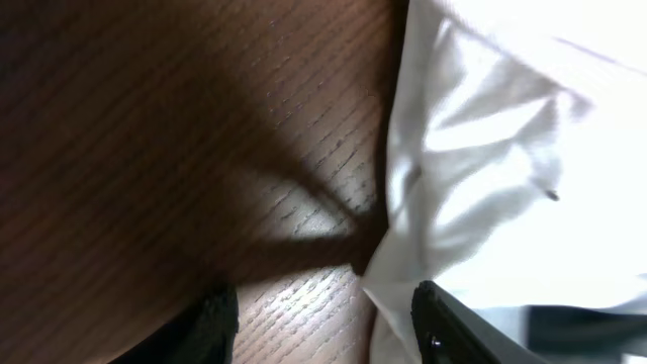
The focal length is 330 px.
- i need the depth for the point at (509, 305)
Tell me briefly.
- The depth of the point at (509, 305) is 123 millimeters.
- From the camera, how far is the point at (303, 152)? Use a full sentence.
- The image puts the point at (303, 152) at a depth of 93 millimeters.
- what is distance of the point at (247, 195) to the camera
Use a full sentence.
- Looking through the camera, the point at (247, 195) is about 90 millimeters away.
